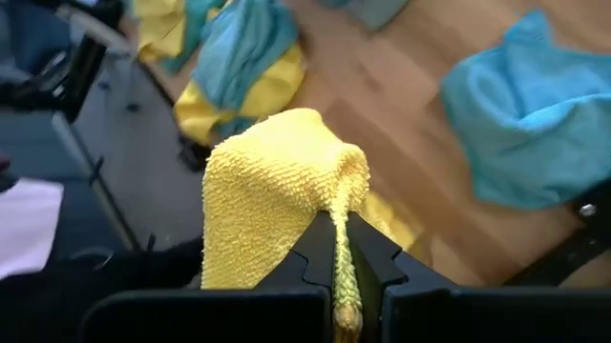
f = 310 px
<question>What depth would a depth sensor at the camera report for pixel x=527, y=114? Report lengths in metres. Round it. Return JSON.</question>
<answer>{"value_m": 0.30}</answer>
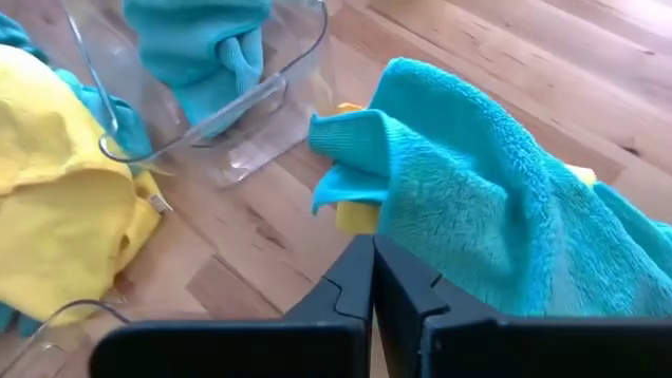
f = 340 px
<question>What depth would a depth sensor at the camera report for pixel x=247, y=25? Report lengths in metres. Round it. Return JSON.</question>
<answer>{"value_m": 0.32}</answer>
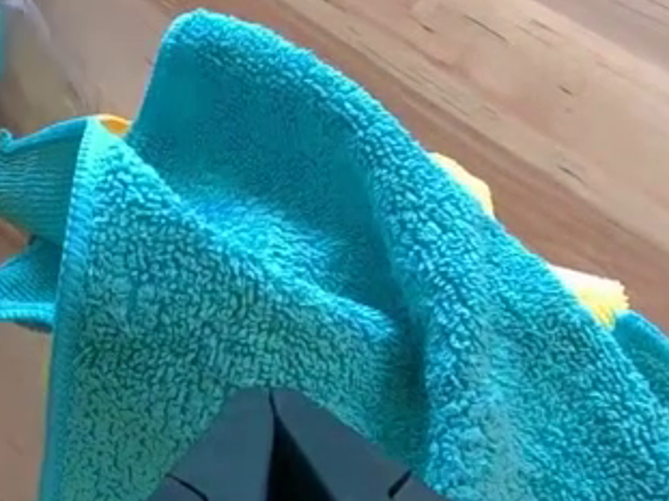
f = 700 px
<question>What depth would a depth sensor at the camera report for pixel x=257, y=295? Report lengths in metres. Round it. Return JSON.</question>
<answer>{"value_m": 0.15}</answer>
